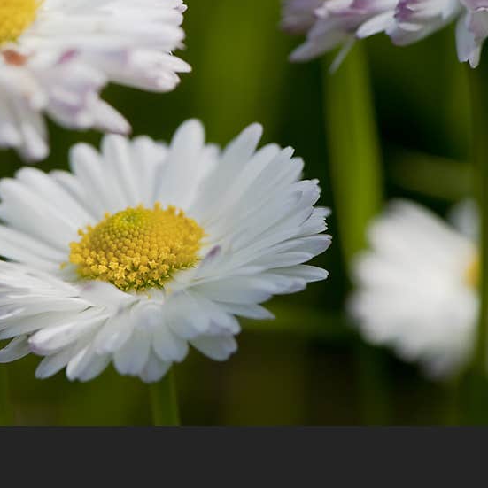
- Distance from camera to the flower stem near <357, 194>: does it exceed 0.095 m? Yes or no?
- yes
